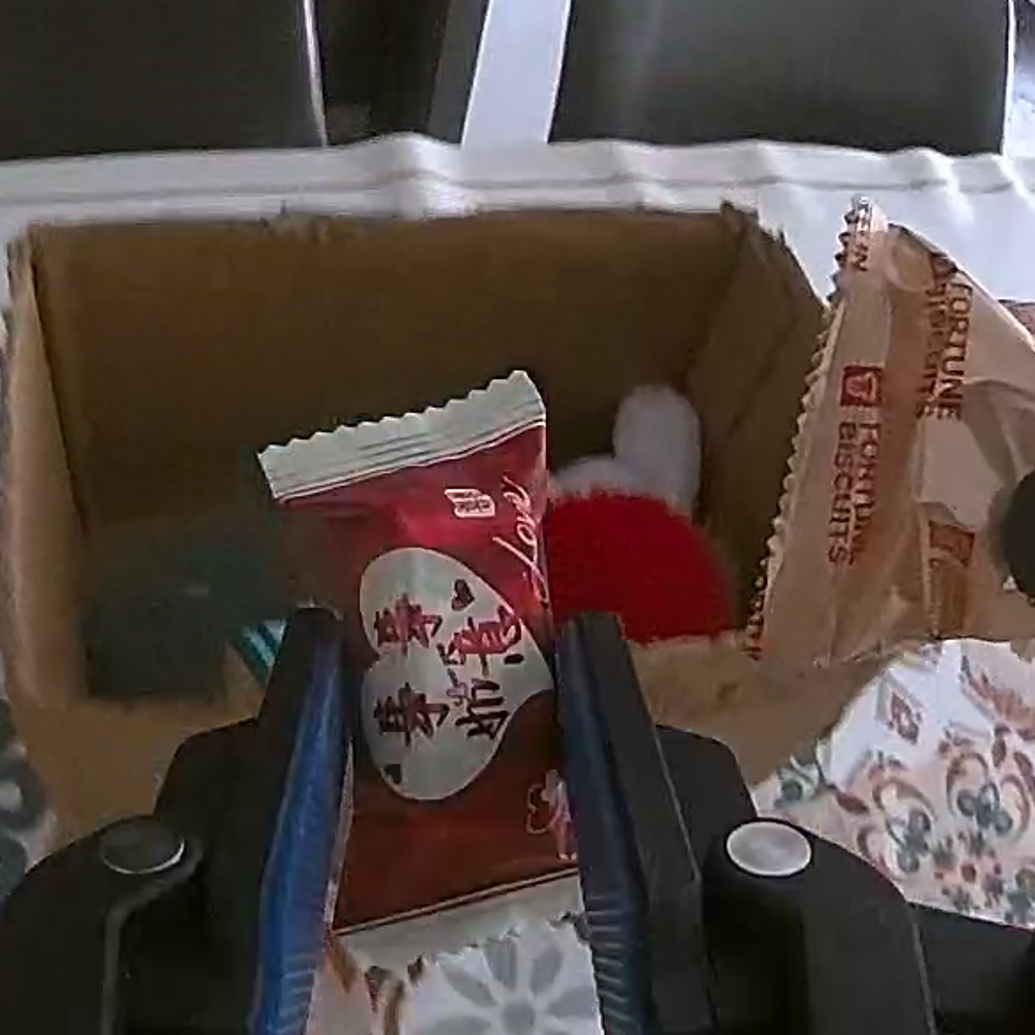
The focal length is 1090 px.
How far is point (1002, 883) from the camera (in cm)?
34.8
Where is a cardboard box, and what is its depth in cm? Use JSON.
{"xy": [163, 353], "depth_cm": 33.1}
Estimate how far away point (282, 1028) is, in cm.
7.0
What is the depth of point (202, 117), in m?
0.56
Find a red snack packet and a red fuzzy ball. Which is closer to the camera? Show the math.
Red snack packet: at (420, 505), depth ≈ 11.7 cm
Red fuzzy ball: at (637, 560), depth ≈ 29.8 cm
Compare the depths: 11.7 < 29.8
Answer: red snack packet
